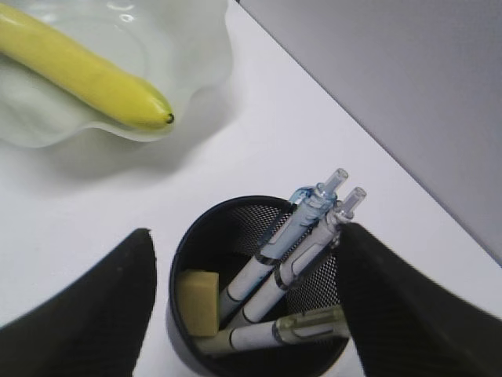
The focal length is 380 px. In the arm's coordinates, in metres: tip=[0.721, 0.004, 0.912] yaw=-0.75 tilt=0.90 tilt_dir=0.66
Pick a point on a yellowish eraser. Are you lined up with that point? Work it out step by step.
Yellowish eraser: at (198, 301)
Going straight down, the gripper lands at: (214, 294)
Gap right in the picture ≈ -0.008 m
Gap up in the picture ≈ -0.003 m
Picture right, in the arm's axes = (cos(yaw), sin(yaw)) = (cos(-0.75), sin(-0.75)) = (0.732, -0.682)
Picture up, in the arm's axes = (-sin(yaw), cos(yaw)) = (0.682, 0.732)
Move = gap right × picture right + gap up × picture up = -0.008 × (0.732, -0.682) + (-0.003) × (0.682, 0.732) = (-0.008, 0.003) m
New position = tip + move = (0.721, 0.004) + (-0.008, 0.003) = (0.713, 0.007) m
Distance to move = √((-0.008)² + 0.003²) = 0.009 m
Lined up (within 0.02 m)? 0.009 < 0.02, so yes
